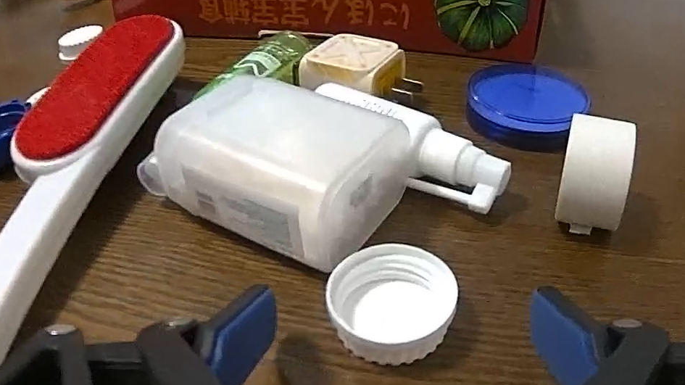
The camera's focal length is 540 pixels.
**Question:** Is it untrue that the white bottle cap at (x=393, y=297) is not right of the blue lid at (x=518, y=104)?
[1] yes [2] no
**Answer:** 2

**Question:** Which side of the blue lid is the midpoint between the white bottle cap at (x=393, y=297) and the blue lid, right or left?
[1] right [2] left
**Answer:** 2

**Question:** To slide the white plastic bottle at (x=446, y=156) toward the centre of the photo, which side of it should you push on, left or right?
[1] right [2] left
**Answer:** 1

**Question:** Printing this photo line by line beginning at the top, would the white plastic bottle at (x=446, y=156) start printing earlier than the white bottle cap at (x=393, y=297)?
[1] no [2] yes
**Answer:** 2

